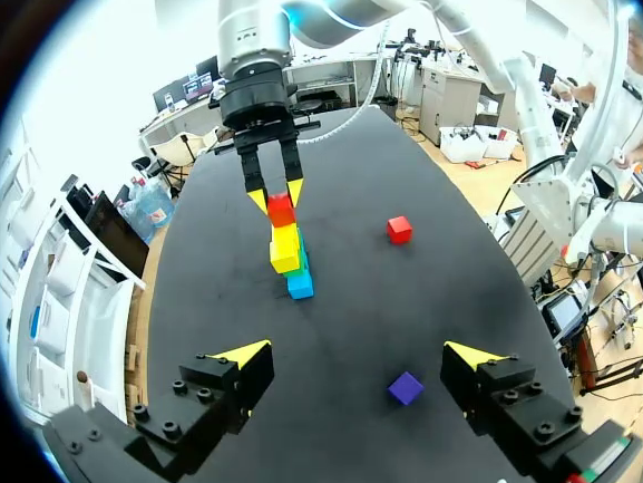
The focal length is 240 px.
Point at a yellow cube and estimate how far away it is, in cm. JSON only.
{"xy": [284, 245], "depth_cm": 28.0}
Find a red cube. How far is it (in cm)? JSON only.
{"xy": [280, 206], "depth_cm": 27.8}
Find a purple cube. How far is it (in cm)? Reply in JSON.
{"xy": [406, 388], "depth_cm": 23.4}
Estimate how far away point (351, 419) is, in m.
0.239
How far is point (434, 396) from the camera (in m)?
0.250
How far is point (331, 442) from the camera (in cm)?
22.3
